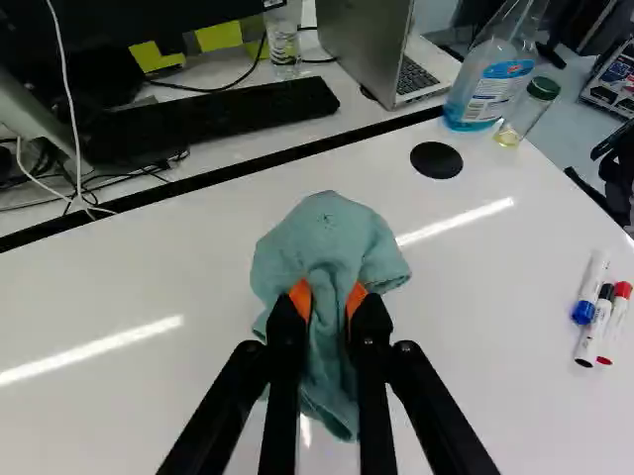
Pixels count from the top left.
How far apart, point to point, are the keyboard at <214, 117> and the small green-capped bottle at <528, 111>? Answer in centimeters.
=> 53 cm
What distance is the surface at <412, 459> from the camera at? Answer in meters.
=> 0.23 m
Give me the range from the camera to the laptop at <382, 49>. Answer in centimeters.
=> 39 cm
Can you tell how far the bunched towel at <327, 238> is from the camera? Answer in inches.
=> 5 in
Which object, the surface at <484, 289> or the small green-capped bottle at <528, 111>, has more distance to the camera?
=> the small green-capped bottle at <528, 111>
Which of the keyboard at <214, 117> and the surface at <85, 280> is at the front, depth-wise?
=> the surface at <85, 280>
